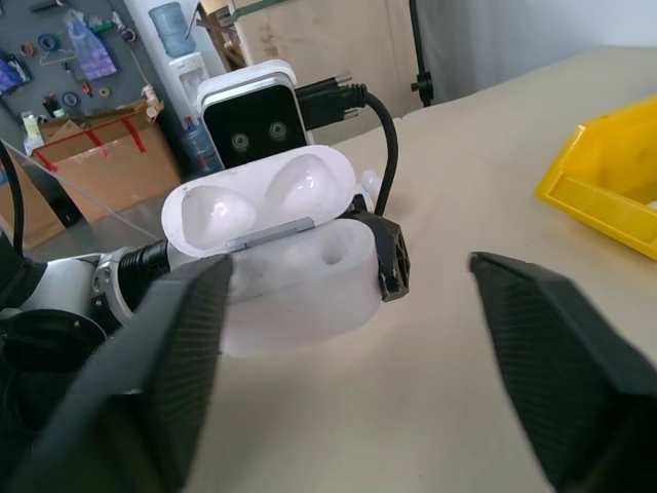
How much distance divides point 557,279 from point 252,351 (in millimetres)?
81

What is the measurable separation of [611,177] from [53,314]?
455 mm

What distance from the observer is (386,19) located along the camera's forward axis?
89.8 cm

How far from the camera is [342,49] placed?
0.909 meters

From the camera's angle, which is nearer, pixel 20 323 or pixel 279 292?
pixel 279 292

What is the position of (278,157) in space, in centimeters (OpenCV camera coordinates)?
(-1.4, -2.7, 12.5)

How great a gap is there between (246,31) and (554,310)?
93.7 centimetres

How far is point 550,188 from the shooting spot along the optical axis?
352 millimetres

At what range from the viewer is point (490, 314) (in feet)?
0.309

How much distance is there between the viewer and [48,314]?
24.9 centimetres

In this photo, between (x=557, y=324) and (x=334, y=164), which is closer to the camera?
(x=557, y=324)

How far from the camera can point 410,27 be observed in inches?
36.25

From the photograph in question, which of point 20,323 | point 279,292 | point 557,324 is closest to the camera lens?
point 557,324

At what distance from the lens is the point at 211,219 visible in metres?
0.121

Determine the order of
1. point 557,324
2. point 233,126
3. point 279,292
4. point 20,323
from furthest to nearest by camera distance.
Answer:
1. point 20,323
2. point 233,126
3. point 279,292
4. point 557,324

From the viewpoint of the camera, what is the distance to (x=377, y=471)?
0.710 feet

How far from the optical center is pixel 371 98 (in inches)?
8.49

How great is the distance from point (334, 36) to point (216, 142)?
830 millimetres

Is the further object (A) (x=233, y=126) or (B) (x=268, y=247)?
(A) (x=233, y=126)

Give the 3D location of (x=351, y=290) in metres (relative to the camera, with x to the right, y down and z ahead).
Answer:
(0.008, 0.013, 0.113)

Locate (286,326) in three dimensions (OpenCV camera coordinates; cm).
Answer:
(-1.0, 2.3, 11.3)

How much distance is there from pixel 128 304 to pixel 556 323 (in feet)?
0.876

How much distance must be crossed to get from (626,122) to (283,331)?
1.248 feet
